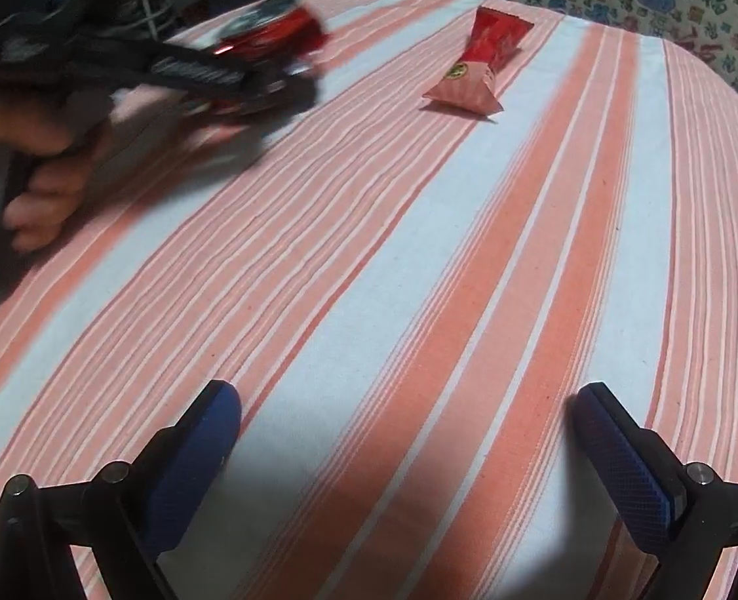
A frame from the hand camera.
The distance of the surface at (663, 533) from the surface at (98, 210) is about 10 in.
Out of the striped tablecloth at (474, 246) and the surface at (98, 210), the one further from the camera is the surface at (98, 210).
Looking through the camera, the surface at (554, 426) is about 4 in away.
